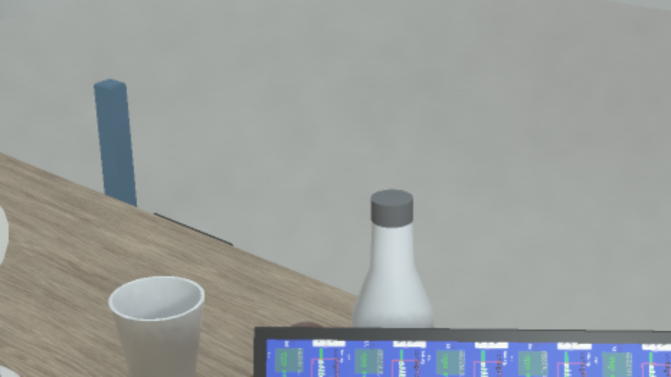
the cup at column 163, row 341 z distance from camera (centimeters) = 109
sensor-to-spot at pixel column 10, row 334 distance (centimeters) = 122
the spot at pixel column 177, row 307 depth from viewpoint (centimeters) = 116
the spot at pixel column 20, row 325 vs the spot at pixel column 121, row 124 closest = spot at pixel column 20, row 325
